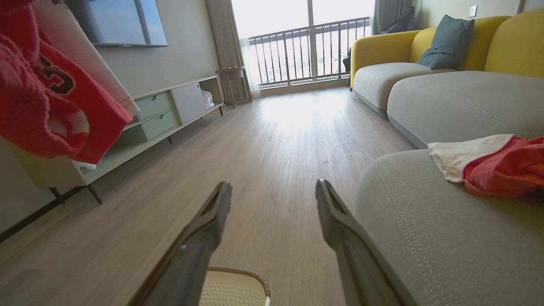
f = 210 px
Question: Estimate how far the spot at (253, 61) lies from the spot at (307, 41) in the physical scene. Roughly is fine. Answer in a sentence.
Answer: The distance is about 0.9 m.

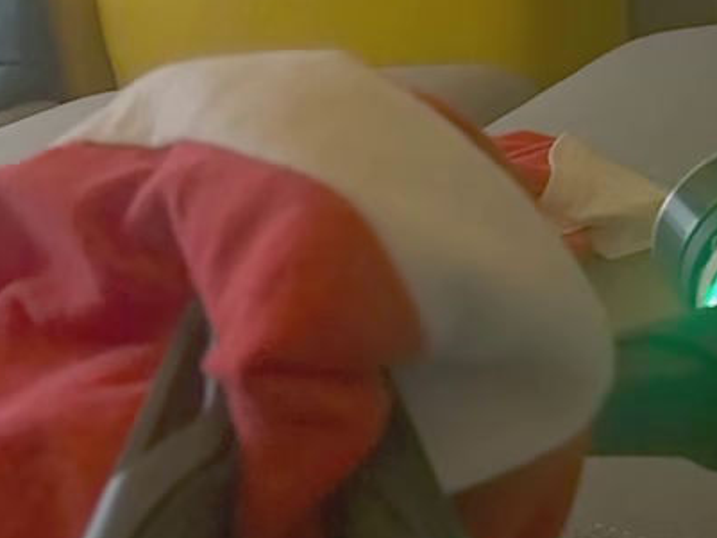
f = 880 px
Question: Estimate how far the spot at (673, 118) lies from the spot at (304, 18) in the physical scene. Roughly is fine. Answer in a sentence.
Answer: The distance is about 0.9 m.

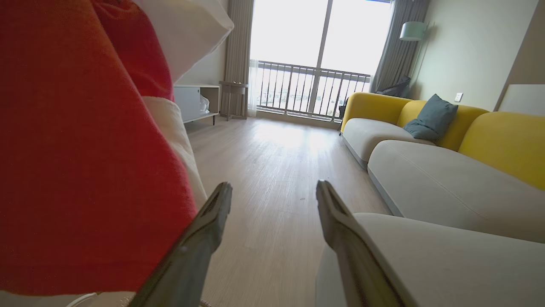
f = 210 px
Question: Estimate how far the spot at (442, 17) lies from the spot at (430, 14) in the physical scene. Roughly is fine. Answer in a sentence.
Answer: The distance is about 0.4 m.

